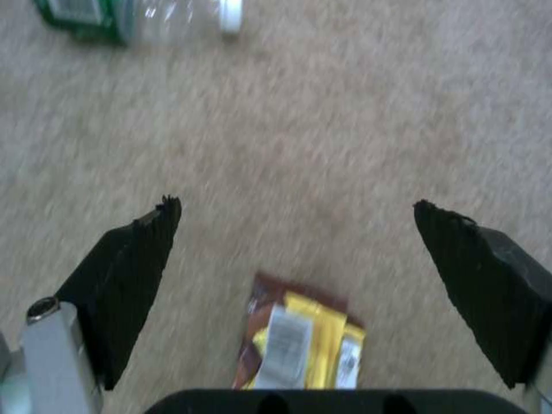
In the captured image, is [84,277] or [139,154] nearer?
[84,277]

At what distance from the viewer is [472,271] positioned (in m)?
0.09

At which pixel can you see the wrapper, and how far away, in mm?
(298, 342), 166 mm

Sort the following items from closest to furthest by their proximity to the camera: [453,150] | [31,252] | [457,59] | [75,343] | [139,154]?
1. [75,343]
2. [31,252]
3. [139,154]
4. [453,150]
5. [457,59]

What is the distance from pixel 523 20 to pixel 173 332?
0.43 metres

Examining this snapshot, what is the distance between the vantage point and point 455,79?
27.2 centimetres

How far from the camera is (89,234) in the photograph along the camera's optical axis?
0.18 m

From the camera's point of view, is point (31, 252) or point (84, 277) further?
point (31, 252)

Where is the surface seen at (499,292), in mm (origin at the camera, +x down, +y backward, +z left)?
(18, -80, -63)

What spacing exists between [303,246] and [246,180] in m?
0.06

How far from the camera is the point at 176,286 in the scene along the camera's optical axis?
178 millimetres

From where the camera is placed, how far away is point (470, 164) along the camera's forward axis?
0.24m

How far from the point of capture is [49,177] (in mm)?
193

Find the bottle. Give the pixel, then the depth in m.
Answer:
(133, 16), 0.225 m

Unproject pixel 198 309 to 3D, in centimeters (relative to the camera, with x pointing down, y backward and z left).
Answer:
(4.8, -17.5, 4.9)

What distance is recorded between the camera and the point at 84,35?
0.24 meters

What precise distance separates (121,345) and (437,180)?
23.6cm

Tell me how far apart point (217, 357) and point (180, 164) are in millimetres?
106

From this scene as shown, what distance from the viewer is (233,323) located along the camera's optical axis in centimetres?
17.5
